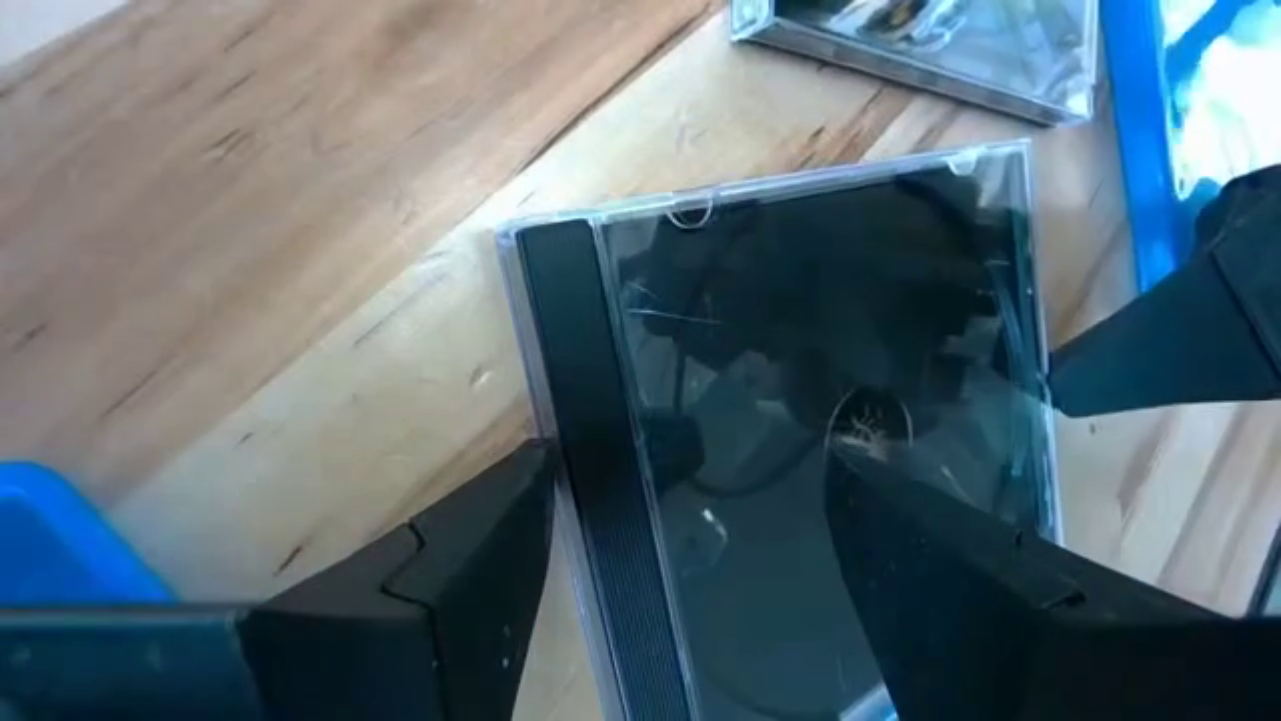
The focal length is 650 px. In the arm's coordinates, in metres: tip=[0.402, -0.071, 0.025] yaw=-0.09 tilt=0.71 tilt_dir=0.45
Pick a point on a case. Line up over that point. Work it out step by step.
Case: pixel (803, 401)
Going straight down, the gripper lands at: (644, 467)
Offset right in the picture ≈ 0.037 m
Offset up in the picture ≈ 0.011 m
Picture right, in the arm's axes = (cos(yaw), sin(yaw)) = (cos(-0.09), sin(-0.09)) = (0.996, -0.090)
Picture up, in the arm's axes = (-sin(yaw), cos(yaw)) = (0.090, 0.996)
Move = offset right × picture right + offset up × picture up = 0.037 × (0.996, -0.090) + 0.011 × (0.090, 0.996) = (0.038, 0.008) m
New position = tip + move = (0.402, -0.071) + (0.038, 0.008) = (0.440, -0.063) m
Distance to move = √(0.038² + 0.008²) = 0.039 m
Already lined up (within 0.02 m)? 0.039 ≥ 0.02, so no
